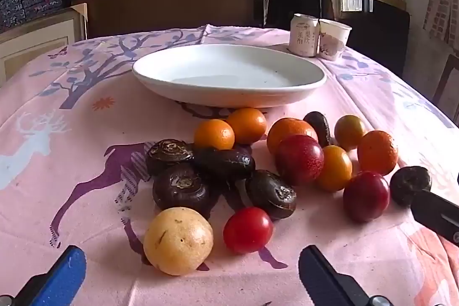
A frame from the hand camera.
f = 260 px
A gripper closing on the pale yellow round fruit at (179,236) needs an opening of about 0.042 m.
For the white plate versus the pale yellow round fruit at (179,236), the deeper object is the white plate.
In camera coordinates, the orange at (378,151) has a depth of 0.194 m.
